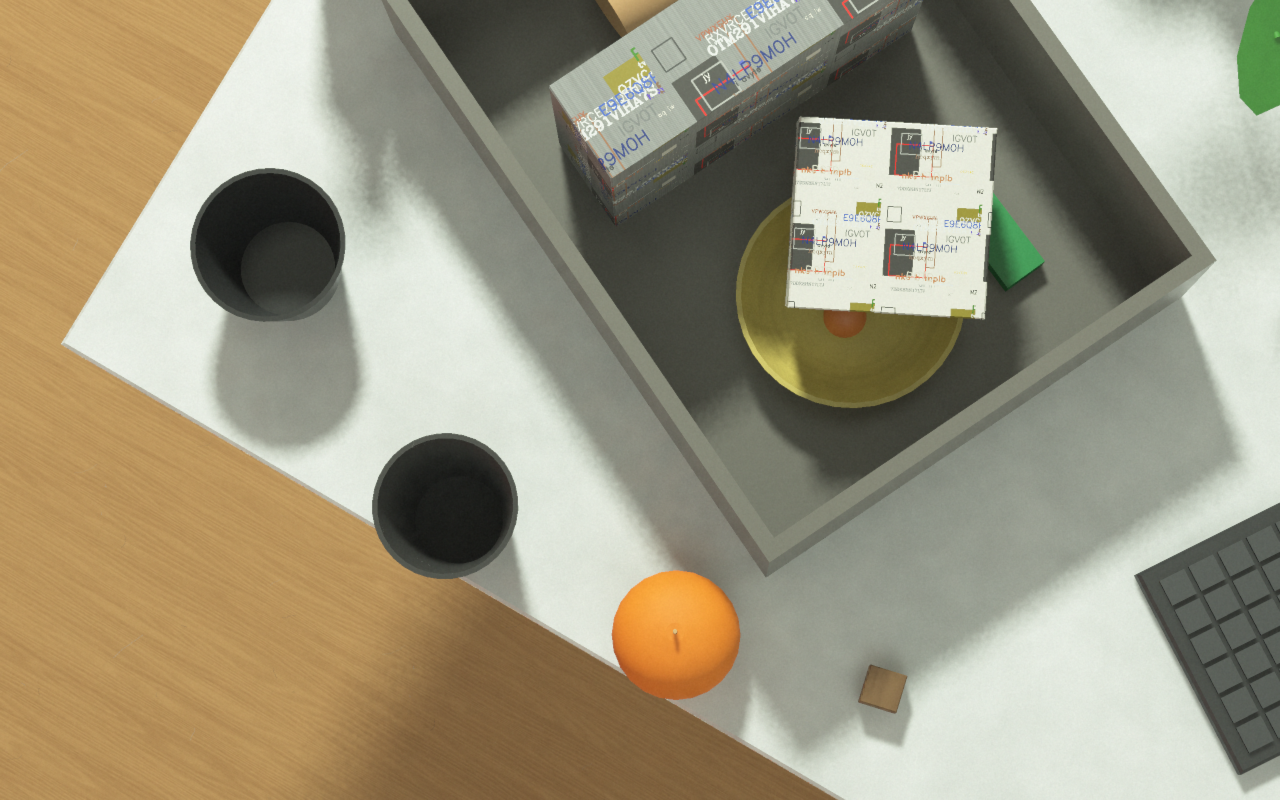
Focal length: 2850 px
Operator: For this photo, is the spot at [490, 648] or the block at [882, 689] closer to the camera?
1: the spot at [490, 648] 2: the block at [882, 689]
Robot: 2
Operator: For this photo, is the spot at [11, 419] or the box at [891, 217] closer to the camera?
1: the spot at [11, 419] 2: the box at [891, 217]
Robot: 2
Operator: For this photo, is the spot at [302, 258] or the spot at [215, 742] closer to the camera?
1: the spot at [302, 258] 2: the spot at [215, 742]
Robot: 1
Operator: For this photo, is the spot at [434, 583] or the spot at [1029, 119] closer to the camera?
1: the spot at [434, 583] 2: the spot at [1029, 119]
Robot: 2
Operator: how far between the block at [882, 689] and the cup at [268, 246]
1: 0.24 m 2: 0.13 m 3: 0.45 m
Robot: 3
